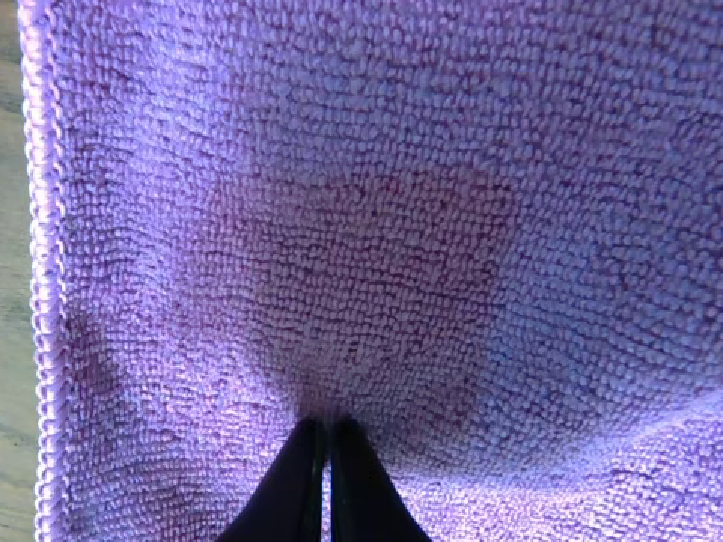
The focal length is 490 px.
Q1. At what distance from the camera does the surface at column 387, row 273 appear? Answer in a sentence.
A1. I'd estimate 7.3 cm.

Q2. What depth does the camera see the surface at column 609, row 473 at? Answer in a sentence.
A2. I'd estimate 8.4 cm.

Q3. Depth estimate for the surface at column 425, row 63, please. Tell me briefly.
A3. Looks like 6.0 cm.

